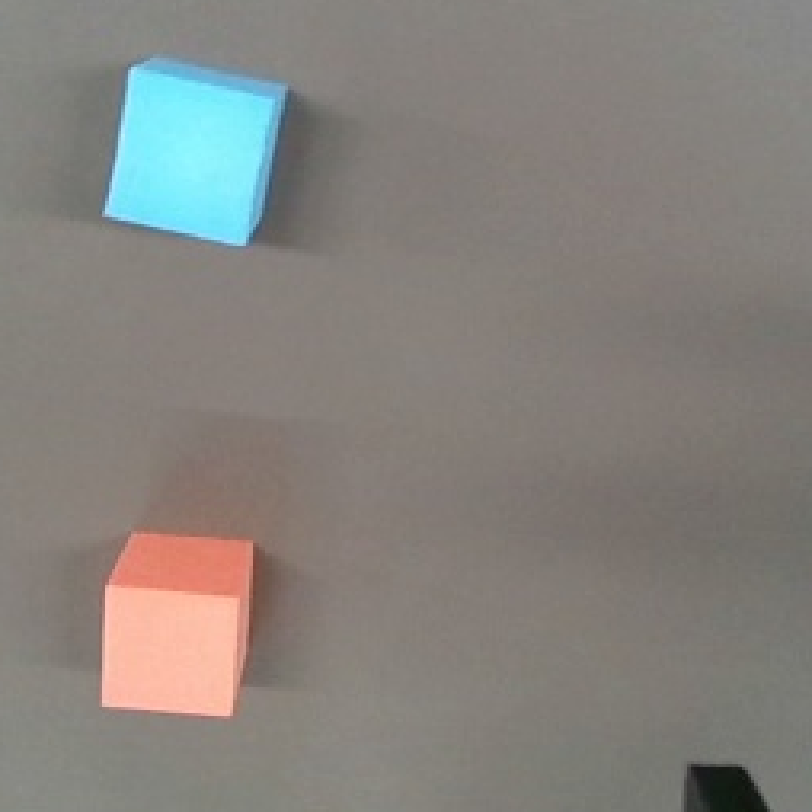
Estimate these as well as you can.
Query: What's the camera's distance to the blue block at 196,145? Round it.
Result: around 50 cm
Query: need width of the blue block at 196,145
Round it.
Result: around 6 cm
